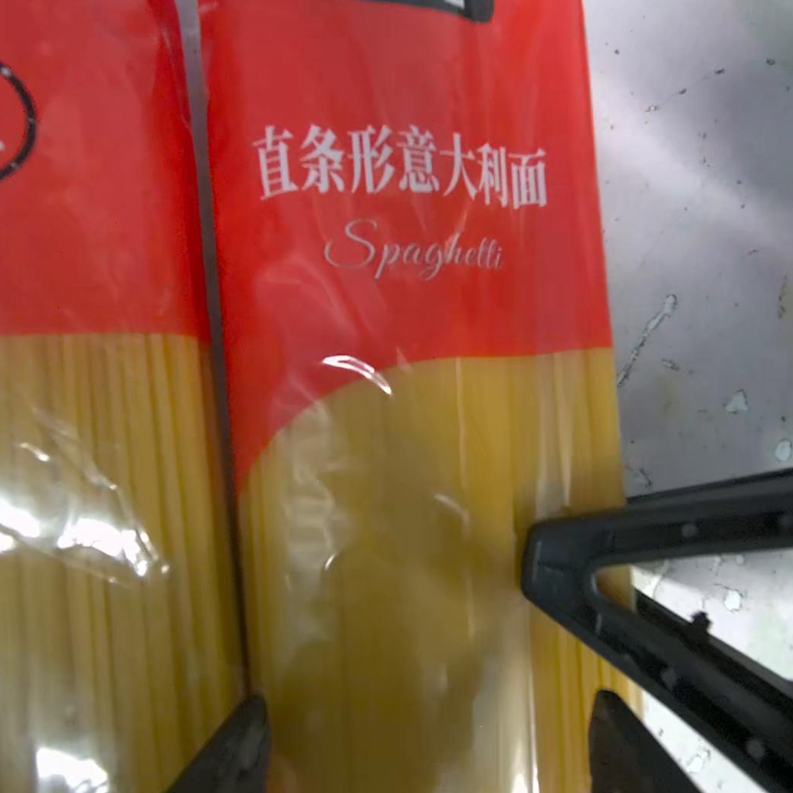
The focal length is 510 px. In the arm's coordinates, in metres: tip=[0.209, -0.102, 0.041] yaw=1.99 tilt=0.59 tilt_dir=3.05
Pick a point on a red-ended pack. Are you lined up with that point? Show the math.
Red-ended pack: pixel (409, 234)
Spot straight below the gripper: (420, 715)
Gap right in the image ≈ -0.002 m
Gap up in the image ≈ 0.083 m
Image right, in the arm's axes = (cos(yaw), sin(yaw)) = (cos(1.99), sin(1.99)) = (-0.407, 0.913)
Image up, in the arm's axes = (-sin(yaw), cos(yaw)) = (-0.913, -0.407)
Move = gap right × image right + gap up × image up = -0.002 × (-0.407, 0.913) + 0.083 × (-0.913, -0.407) = (-0.075, -0.036) m
New position = tip + move = (0.209, -0.102) + (-0.075, -0.036) = (0.134, -0.138) m
Length of the move = √((-0.075)² + (-0.036)²) = 0.083 m
Lined up (within 0.02 m)? 0.083 ≥ 0.02, so no
